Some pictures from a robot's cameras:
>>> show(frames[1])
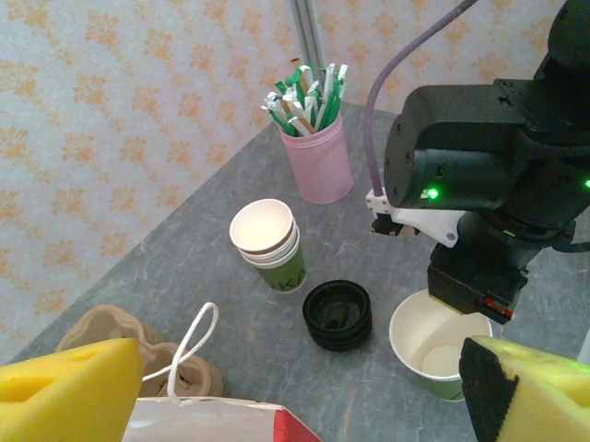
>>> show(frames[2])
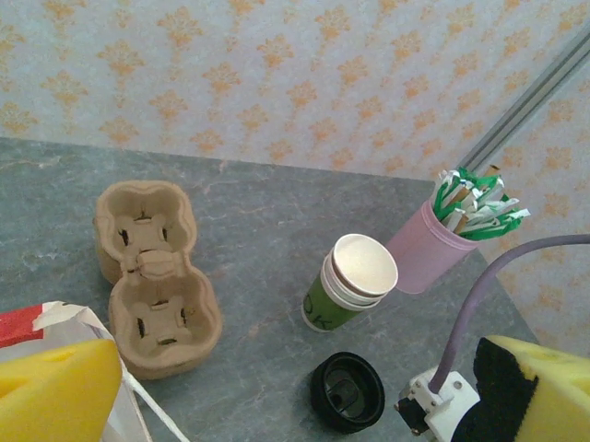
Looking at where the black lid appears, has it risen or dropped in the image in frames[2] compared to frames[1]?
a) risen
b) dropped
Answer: b
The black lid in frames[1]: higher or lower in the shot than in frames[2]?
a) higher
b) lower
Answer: a
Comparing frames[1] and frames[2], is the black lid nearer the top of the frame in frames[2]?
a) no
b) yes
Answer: a
